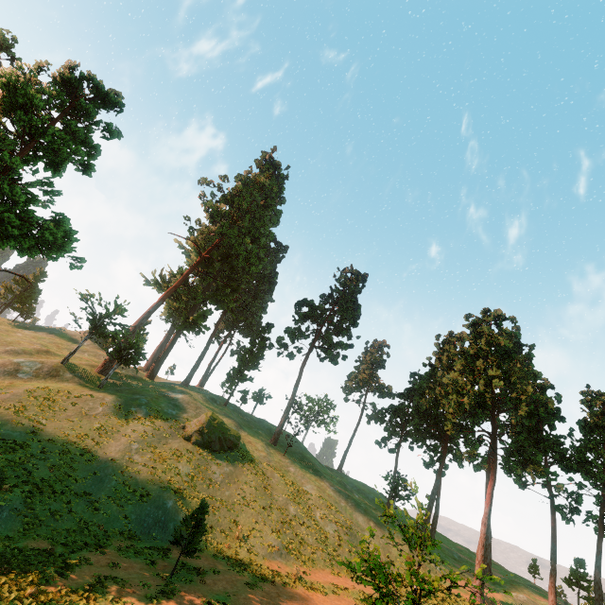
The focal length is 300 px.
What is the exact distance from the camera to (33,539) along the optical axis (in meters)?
15.7

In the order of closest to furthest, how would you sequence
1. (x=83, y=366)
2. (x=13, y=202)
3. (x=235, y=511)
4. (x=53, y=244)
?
(x=13, y=202) < (x=53, y=244) < (x=235, y=511) < (x=83, y=366)

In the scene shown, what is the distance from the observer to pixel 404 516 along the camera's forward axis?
1982 inches

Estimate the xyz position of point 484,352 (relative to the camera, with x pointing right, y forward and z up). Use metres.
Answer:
(21.26, 35.34, -5.80)

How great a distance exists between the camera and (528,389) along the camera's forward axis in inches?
1212

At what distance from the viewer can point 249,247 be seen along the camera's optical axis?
155 feet

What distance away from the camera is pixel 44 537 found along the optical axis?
16109mm

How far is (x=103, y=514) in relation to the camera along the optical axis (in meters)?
19.3

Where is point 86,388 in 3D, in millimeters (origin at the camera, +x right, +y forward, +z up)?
(-23720, 33219, -9498)

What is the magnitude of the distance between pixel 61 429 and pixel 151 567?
14905mm

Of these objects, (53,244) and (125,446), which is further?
(125,446)

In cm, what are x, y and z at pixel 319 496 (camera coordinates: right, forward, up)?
(181, 3316, -2129)

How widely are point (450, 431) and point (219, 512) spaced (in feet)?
85.4

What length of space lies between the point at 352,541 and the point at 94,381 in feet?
110

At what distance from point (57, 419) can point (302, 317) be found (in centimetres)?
3634

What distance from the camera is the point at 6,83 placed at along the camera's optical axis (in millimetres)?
12836

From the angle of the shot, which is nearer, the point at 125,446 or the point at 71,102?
the point at 71,102

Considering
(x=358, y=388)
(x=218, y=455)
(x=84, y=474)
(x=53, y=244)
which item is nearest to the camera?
(x=53, y=244)

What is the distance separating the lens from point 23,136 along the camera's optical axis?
14.5 metres

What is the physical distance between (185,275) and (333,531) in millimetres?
40081

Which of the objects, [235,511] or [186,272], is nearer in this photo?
[235,511]

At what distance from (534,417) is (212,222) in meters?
48.5

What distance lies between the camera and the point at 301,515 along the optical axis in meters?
28.8
